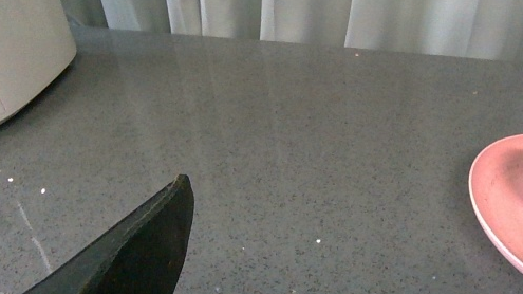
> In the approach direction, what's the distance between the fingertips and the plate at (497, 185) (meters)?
I'd say 0.262 m.
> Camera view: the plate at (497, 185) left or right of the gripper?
The plate at (497, 185)? right.
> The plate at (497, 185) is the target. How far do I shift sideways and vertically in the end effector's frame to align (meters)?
Move the gripper 0.178 m to the right and 0.225 m down.
